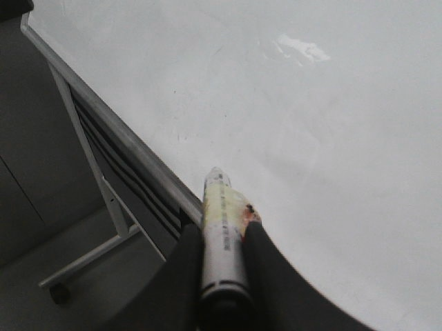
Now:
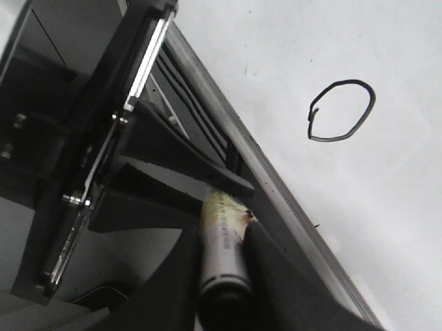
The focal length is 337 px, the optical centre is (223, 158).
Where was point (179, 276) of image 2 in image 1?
on the gripper
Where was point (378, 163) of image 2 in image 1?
[290, 182]
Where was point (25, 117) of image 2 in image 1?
moved
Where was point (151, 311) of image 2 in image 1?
on the gripper
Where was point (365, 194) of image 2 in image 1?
[288, 212]
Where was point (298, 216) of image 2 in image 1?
hidden
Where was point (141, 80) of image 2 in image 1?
moved
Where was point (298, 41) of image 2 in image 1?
[213, 104]
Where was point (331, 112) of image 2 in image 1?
[248, 152]
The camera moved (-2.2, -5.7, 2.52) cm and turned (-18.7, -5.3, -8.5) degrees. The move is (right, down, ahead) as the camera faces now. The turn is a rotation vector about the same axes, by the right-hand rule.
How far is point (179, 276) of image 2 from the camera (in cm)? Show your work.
Same point in image 1: it moves with the camera, so can't triangulate
Depth by eye ≈ 8.0 cm
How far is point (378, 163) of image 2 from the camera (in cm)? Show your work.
Same point in image 1: (290, 182)
Lens distortion: small
With the camera's turn undone = (290, 182) rotated by (18.7, 5.3, 8.5) degrees = (329, 82)
Shift in y = 82 - 163 = -81 px
Pixels from centre = 82 - 158 = -76 px
Depth = (focal length × move down - pixels from centre × move ahead) / shift = (337 × (-5.7) - (-76) × 2.52) / (-81) = (-1920.9 - (-191.52)) / (-81) = -1729.38 / (-81) = 21.4 cm
